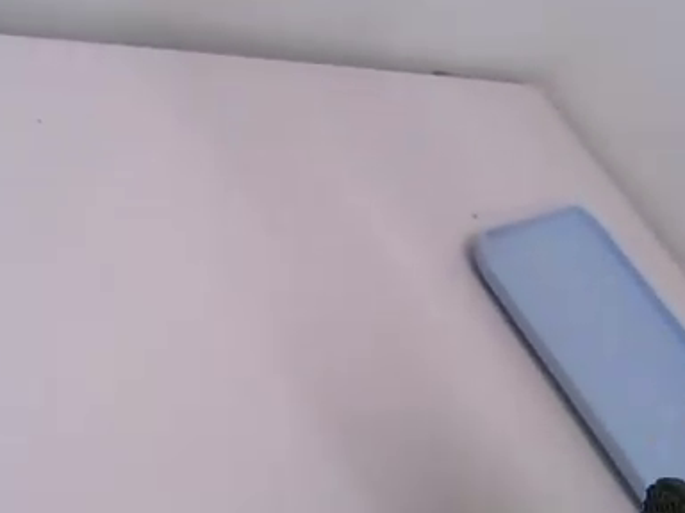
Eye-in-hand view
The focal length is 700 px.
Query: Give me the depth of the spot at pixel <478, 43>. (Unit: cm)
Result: approx. 72.9cm
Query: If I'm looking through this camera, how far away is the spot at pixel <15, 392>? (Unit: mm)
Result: approx. 246mm
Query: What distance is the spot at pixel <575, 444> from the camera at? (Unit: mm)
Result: approx. 476mm
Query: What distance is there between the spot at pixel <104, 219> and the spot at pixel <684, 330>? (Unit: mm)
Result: approx. 577mm
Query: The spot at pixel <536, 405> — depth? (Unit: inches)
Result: approx. 18.5in
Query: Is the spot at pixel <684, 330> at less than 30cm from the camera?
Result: no
